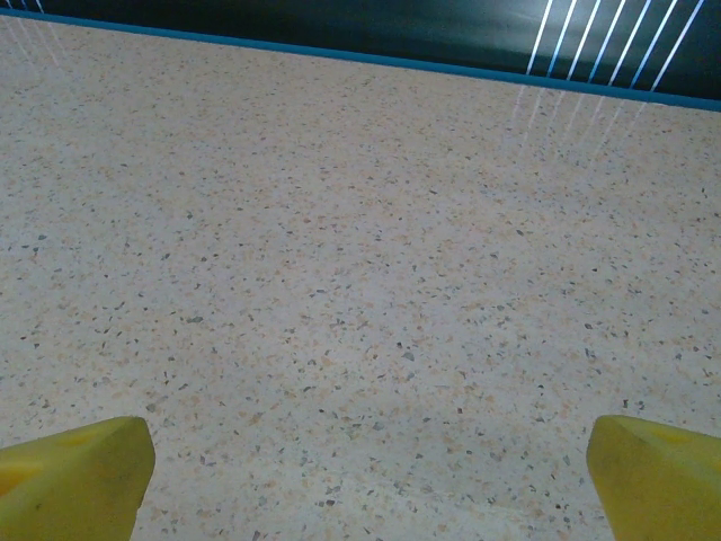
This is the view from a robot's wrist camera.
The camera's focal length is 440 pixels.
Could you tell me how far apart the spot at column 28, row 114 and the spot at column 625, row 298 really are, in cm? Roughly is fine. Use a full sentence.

distance from the spot at column 28, row 114 to the spot at column 625, row 298 is roughly 41 cm

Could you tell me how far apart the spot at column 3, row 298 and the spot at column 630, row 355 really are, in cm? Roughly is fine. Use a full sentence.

distance from the spot at column 3, row 298 to the spot at column 630, row 355 is roughly 30 cm

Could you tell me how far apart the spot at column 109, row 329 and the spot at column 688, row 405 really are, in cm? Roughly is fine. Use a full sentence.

distance from the spot at column 109, row 329 to the spot at column 688, row 405 is roughly 26 cm

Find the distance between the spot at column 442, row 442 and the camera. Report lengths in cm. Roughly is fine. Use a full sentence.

The photo places the spot at column 442, row 442 at a depth of 17 cm.

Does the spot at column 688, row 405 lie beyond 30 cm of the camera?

no

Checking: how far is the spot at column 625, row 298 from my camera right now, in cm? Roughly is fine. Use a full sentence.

The spot at column 625, row 298 is at a depth of 22 cm.

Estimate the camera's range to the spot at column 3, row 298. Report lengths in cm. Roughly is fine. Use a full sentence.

Relative to the camera, the spot at column 3, row 298 sits at a depth of 21 cm.

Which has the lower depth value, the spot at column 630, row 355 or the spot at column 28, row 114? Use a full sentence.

Depth-wise, of the spot at column 630, row 355 and the spot at column 28, row 114, the nearer is the spot at column 630, row 355.

